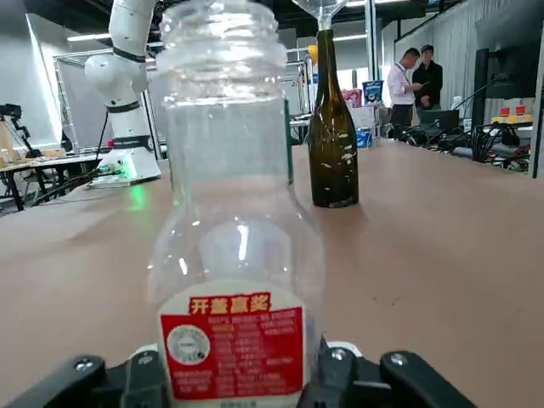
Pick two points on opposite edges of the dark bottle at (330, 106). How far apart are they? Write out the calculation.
Real size ≈ 29.3 cm
Opposite edges: (327, 29), (335, 207)
Size in the image = √((335 - 327)² + (207 - 29)²) = 178 px
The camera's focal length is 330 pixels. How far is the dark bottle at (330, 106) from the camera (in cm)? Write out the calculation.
Depth = focal length · real size / size in the image = 330 · 29.3 / 178 = 54.3 cm
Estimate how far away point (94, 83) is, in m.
0.959
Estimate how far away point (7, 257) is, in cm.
51.3
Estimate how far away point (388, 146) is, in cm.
131.4
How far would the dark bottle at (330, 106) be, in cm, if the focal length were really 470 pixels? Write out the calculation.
Depth = focal length · real size / size in the image = 470 · 29.3 / 178 = 77.4 cm
